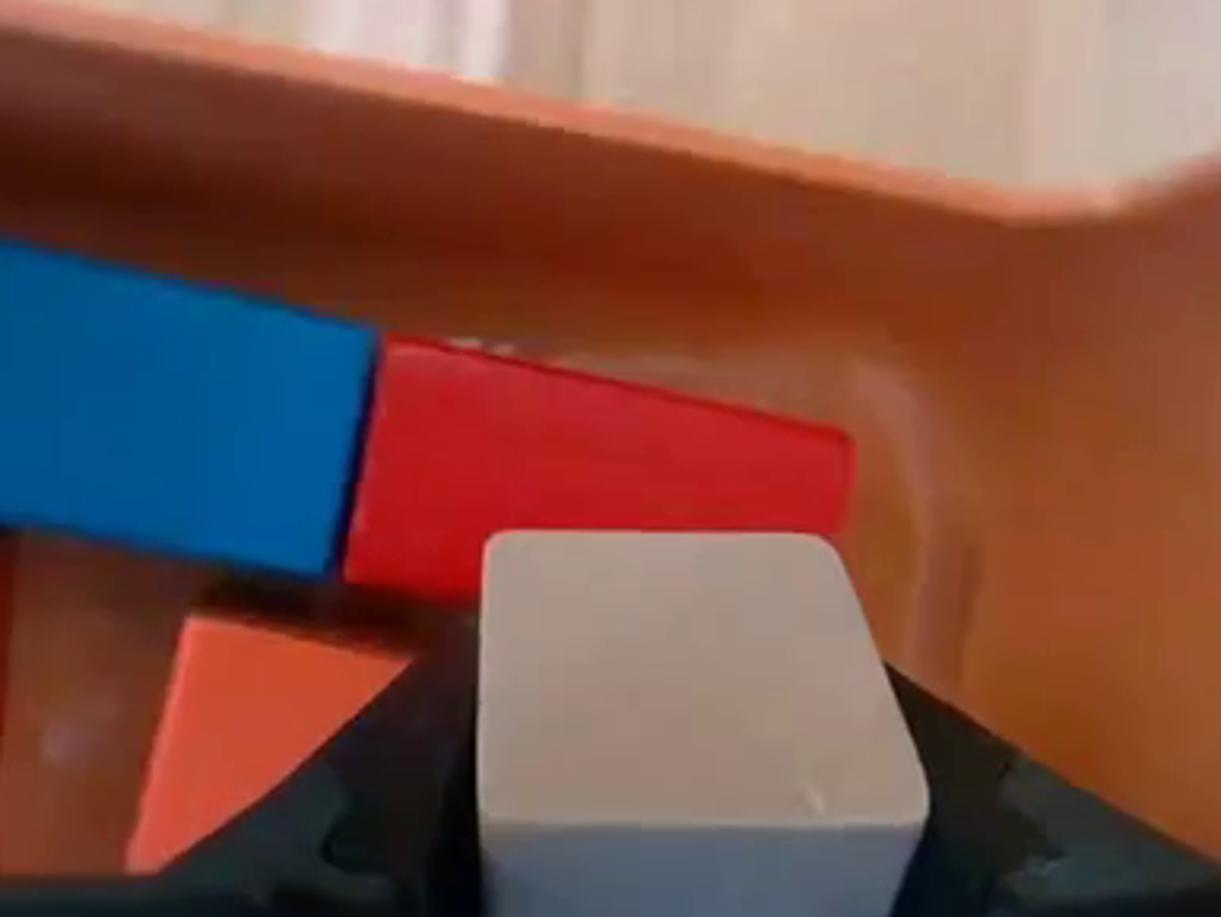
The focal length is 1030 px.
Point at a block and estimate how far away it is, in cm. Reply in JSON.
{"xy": [14, 385], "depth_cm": 10.5}
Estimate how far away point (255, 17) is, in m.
0.143
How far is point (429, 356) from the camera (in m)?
0.113
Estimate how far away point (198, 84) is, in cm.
9.9
